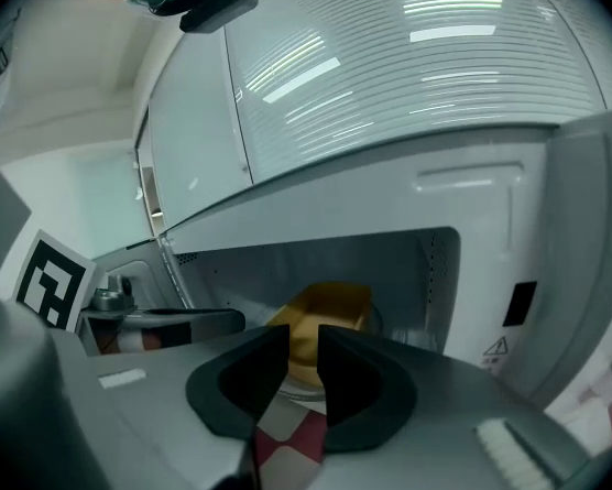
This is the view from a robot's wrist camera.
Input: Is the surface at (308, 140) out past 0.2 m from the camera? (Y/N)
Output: Y
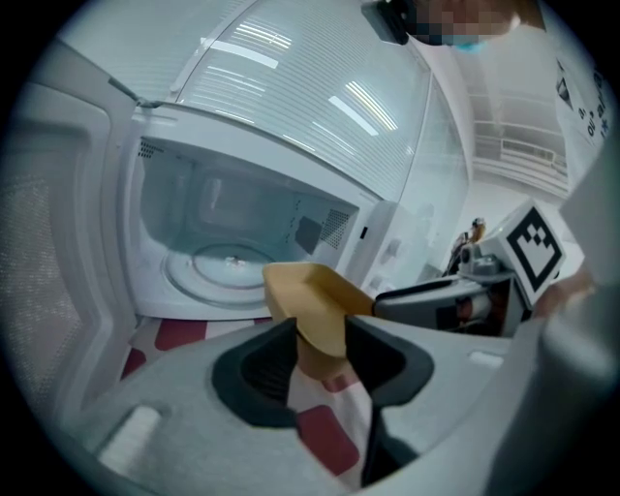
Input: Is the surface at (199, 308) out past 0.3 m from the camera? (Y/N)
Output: N
